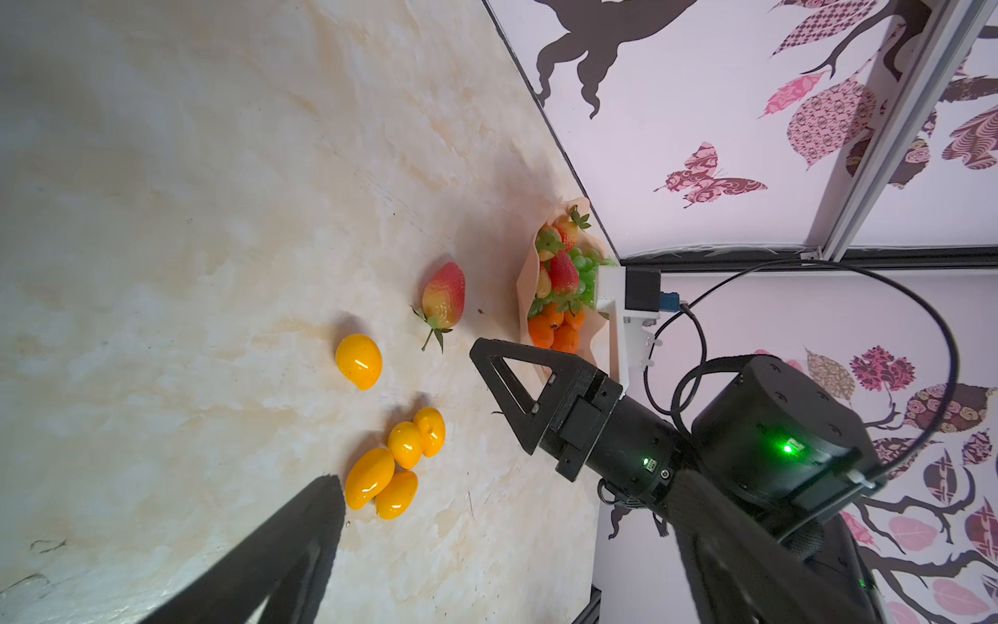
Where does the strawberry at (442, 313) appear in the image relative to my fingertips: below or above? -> Above.
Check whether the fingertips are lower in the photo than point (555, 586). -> Nope.
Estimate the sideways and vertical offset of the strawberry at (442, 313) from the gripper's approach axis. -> Left 5.0 cm / down 5.5 cm.
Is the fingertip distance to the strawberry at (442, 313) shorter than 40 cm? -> Yep.
